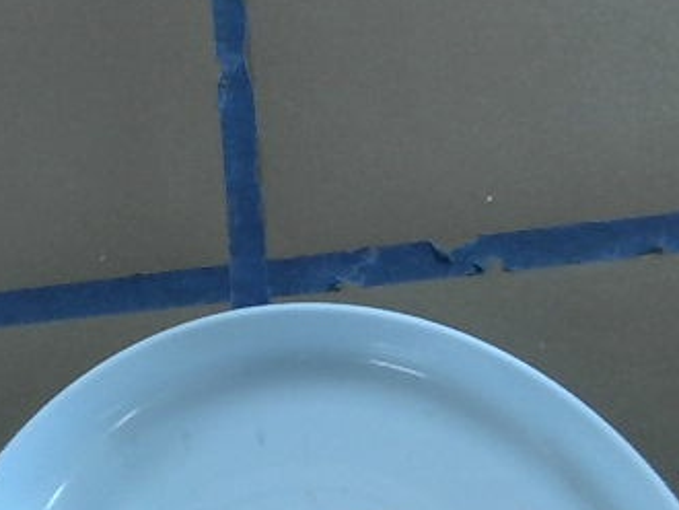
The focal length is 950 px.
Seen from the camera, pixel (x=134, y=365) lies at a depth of 22.8 cm.
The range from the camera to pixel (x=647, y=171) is 23.3 cm.
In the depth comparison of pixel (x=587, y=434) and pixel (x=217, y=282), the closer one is pixel (x=587, y=434).
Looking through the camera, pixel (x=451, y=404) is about 22.1 cm away.
